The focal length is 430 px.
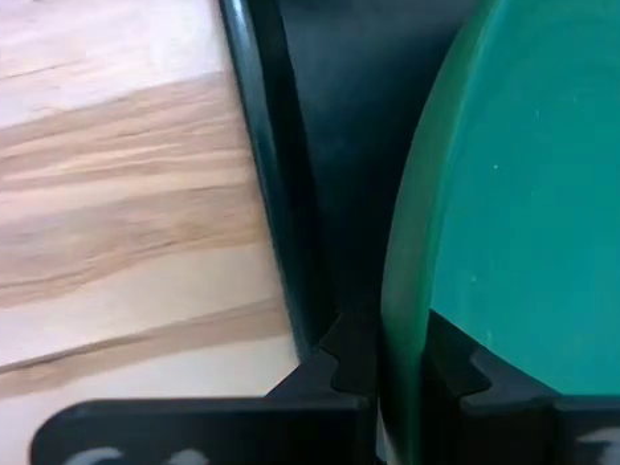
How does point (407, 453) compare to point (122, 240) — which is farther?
point (122, 240)

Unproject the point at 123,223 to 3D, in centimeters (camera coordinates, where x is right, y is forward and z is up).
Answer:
(-6.8, 16.4, 0.3)

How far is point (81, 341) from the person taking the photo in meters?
0.169

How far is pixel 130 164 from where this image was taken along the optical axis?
0.160 metres

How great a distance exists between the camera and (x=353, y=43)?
158 mm

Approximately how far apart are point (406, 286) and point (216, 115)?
0.366 feet

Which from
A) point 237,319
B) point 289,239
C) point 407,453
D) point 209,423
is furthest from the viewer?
point 237,319

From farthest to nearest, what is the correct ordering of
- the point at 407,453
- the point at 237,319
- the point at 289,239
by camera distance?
the point at 237,319
the point at 289,239
the point at 407,453

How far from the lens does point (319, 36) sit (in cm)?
15.6

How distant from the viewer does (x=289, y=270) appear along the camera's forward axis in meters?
0.155

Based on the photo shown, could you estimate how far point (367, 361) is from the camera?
0.068 meters

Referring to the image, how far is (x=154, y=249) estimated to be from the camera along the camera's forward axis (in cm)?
16.7

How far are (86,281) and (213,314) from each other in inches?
1.88

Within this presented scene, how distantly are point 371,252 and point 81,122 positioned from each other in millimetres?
114

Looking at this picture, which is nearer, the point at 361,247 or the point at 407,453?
the point at 407,453

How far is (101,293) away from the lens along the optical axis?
16.7 centimetres

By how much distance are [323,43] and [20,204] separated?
0.400 feet

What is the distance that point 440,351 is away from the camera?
7.0 cm

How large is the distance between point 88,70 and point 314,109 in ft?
0.258

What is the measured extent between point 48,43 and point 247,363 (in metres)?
0.136

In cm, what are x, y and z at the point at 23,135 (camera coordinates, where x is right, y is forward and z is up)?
(-9.8, 15.4, 3.3)

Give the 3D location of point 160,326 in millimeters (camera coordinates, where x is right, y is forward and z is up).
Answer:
(-58, 172, -37)
